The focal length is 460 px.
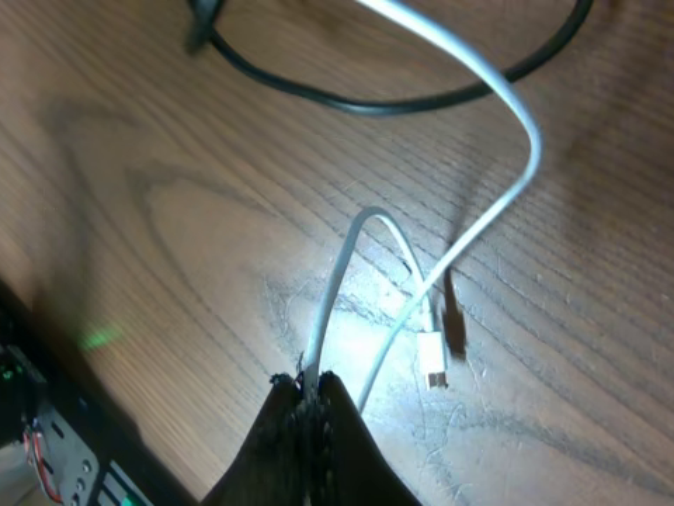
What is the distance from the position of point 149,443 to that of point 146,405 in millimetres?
29

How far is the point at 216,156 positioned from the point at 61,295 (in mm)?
184

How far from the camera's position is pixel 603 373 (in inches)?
6.86

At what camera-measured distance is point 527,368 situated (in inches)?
7.31

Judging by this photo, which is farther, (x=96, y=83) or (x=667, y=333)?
(x=96, y=83)

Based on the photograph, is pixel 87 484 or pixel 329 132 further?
pixel 87 484

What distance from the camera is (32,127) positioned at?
0.30 m

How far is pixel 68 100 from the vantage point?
0.925 feet

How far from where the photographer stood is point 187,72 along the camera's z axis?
0.23m

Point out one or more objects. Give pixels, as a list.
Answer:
- white cable (534, 153)

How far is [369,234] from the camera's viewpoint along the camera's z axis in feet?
0.67

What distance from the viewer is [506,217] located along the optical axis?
0.18 meters

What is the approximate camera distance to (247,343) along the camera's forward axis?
0.25m

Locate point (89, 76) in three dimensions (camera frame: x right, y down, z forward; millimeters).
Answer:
(-154, -110, 269)

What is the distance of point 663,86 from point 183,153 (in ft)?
0.69

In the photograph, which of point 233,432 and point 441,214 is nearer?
point 441,214

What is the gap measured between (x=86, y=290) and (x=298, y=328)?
17.4 cm

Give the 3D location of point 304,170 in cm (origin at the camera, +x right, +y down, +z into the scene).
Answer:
(-1.6, -3.9, 21.5)
